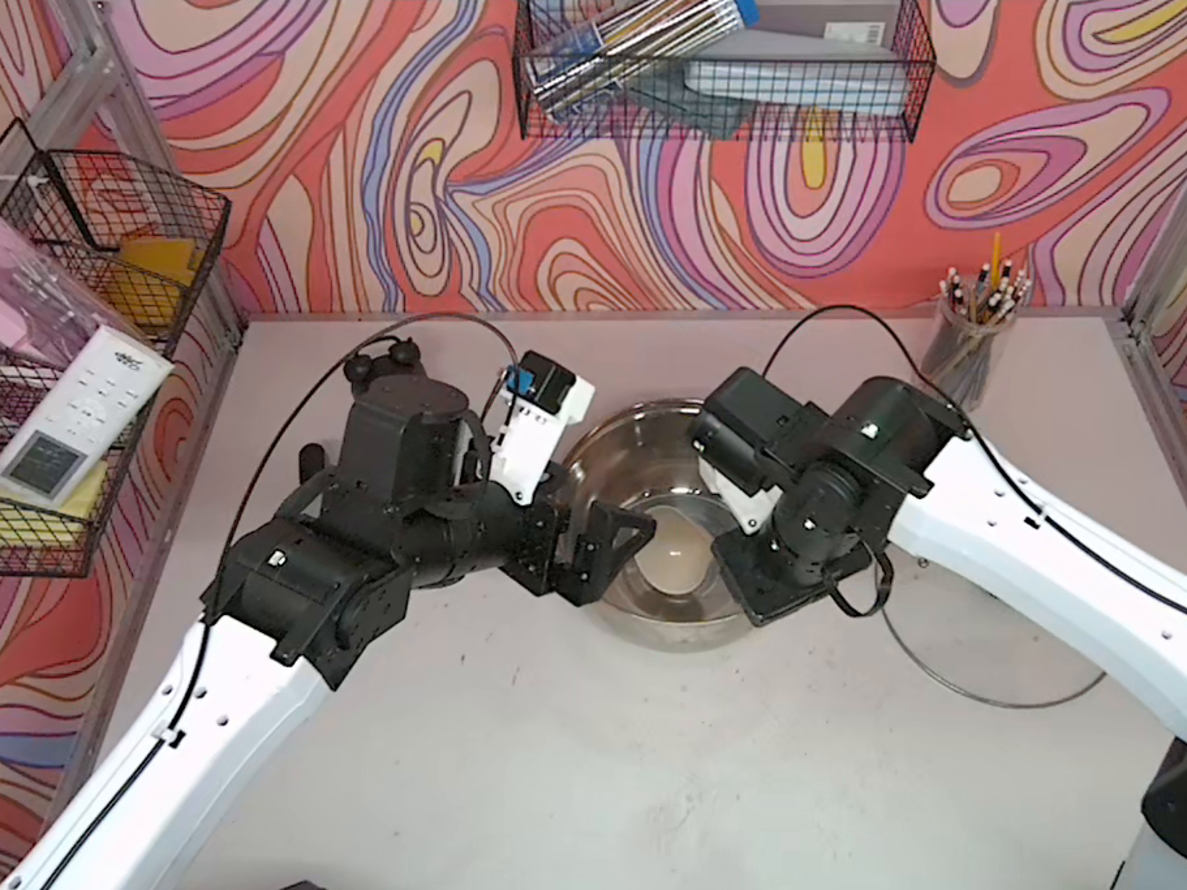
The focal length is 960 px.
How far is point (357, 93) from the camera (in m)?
1.027
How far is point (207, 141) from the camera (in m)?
1.058
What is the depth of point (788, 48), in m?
0.901
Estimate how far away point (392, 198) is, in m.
1.133
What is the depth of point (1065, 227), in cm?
117.9
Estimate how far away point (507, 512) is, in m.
0.608
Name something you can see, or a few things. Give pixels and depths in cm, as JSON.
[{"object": "yellow item in basket", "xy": [151, 275], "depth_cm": 78.9}, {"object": "white device in basket", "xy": [72, 435], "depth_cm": 70.4}, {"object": "pack of pencils", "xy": [675, 18], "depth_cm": 79.8}, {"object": "grey box in basket", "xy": [808, 50], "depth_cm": 89.4}]
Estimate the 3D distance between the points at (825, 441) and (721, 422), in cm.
9.3
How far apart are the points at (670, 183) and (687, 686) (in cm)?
56.7
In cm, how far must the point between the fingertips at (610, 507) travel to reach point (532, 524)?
10.4
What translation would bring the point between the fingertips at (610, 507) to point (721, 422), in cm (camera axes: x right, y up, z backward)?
7.3, 6.4, 10.3
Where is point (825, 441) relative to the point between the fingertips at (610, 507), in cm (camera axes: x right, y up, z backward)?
12.4, 5.6, 18.0
